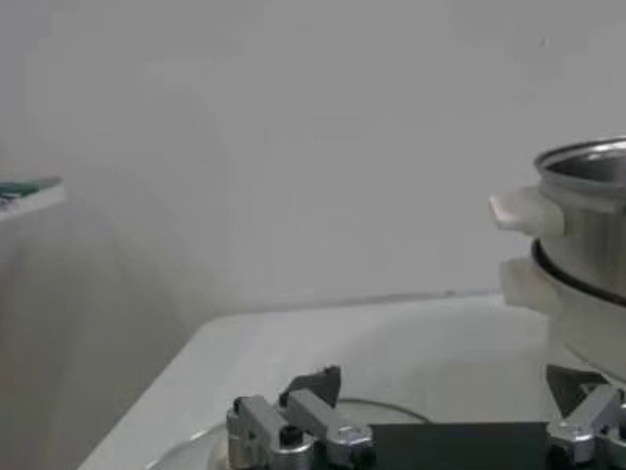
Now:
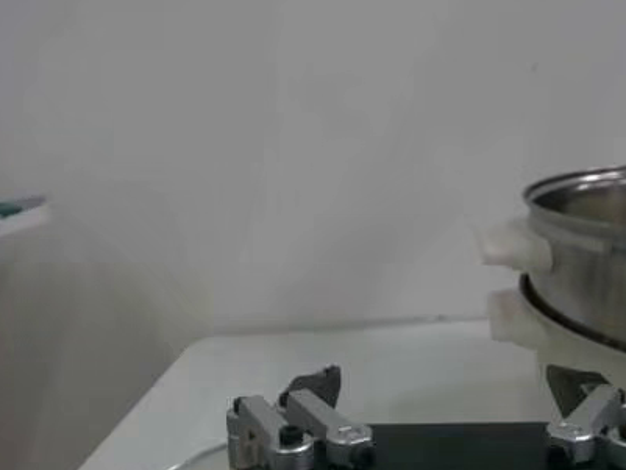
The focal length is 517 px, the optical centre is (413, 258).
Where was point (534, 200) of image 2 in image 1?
[546, 167]
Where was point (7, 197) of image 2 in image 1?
[23, 177]
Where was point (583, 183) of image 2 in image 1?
[594, 153]
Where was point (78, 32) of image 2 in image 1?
[88, 11]
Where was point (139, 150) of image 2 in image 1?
[151, 129]
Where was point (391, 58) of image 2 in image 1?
[399, 32]
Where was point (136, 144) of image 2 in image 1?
[148, 123]
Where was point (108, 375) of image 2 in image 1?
[126, 352]
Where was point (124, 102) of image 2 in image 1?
[134, 81]
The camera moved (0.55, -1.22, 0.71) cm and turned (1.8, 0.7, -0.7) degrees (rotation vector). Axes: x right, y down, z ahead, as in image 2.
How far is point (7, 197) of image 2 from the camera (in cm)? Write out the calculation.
In image 1: (23, 177)
Lens distortion: too large to triangulate
Depth by eye ≈ 69.3 cm
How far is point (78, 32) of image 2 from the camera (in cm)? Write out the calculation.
In image 1: (88, 11)
Lens distortion: small
With the camera's turn undone = (88, 11) rotated by (-1.8, -0.7, 0.7) degrees = (87, 25)
Shift in x = 87 - 78 = 9 px, too small to triangulate
Depth by eye ≈ 63.2 cm
